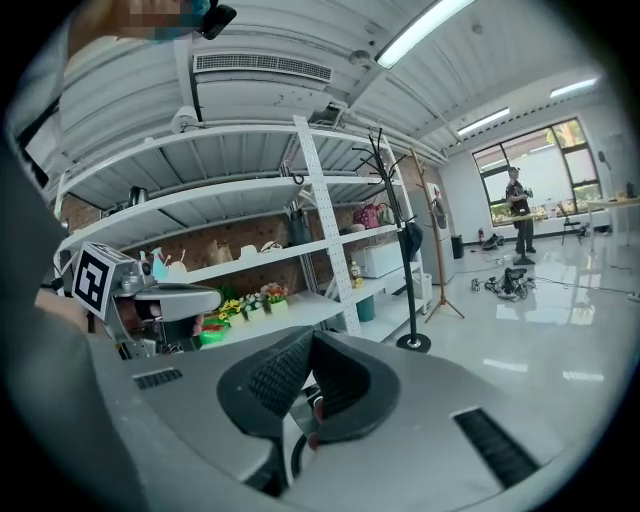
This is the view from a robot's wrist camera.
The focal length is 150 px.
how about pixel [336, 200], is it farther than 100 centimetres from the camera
Yep.
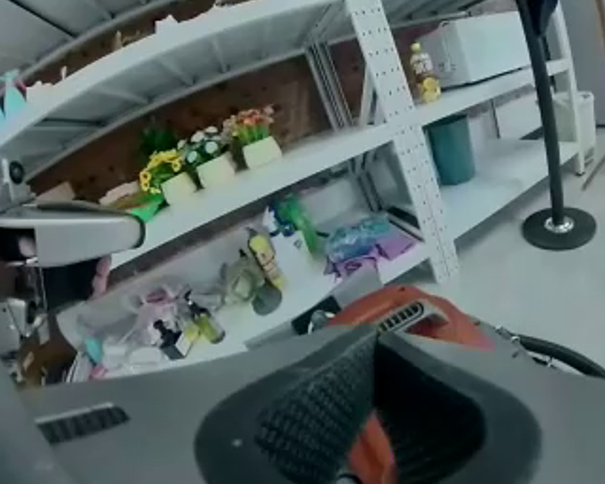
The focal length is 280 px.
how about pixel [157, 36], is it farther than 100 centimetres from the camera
Nope.
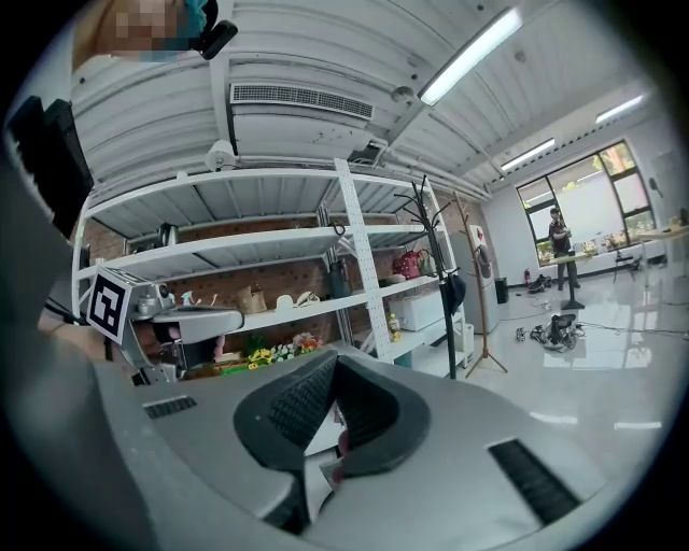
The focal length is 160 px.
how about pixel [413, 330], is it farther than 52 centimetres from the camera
Yep.
